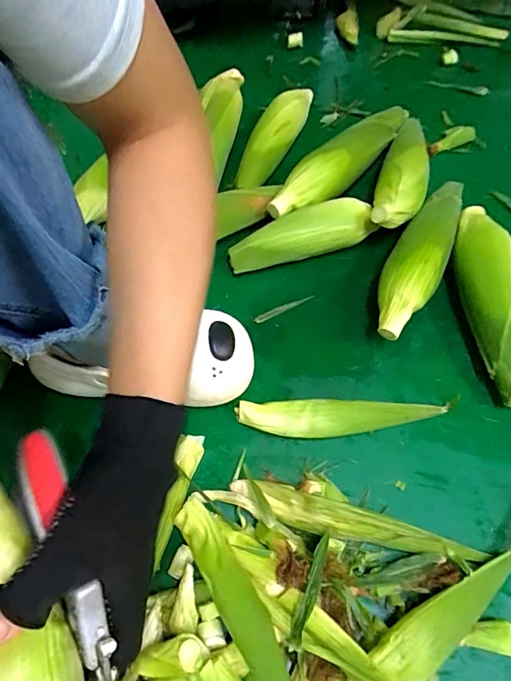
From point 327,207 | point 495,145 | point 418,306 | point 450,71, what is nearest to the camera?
point 418,306

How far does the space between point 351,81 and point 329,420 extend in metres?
0.62

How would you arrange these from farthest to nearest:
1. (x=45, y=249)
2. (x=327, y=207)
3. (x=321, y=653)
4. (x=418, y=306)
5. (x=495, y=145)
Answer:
1. (x=495, y=145)
2. (x=327, y=207)
3. (x=418, y=306)
4. (x=321, y=653)
5. (x=45, y=249)

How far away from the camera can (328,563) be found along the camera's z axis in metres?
0.41

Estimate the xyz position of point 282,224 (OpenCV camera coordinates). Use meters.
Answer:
(0.035, -0.153, 0.602)

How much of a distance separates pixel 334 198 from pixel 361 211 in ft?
0.14

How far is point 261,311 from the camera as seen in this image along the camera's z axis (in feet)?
1.93

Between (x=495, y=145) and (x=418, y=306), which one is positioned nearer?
(x=418, y=306)

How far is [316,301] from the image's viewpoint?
0.60 m

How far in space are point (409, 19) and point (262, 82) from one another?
317 mm

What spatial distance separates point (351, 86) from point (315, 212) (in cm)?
34.1

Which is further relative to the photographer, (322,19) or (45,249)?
(322,19)

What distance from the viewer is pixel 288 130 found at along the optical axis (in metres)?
0.68

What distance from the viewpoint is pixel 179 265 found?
27.7cm

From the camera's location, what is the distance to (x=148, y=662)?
352 millimetres

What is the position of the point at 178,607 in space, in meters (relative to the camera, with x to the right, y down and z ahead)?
(-0.070, 0.243, 0.387)

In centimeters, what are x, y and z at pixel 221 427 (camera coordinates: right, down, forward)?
(-4.0, 10.2, 51.3)

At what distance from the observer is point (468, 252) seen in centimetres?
56.7

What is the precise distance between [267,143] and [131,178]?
18.50 inches

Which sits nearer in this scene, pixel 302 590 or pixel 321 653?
pixel 321 653

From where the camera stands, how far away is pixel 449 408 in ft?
1.70

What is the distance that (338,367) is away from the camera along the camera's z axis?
55.5cm

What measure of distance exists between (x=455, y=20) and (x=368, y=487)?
2.769 ft
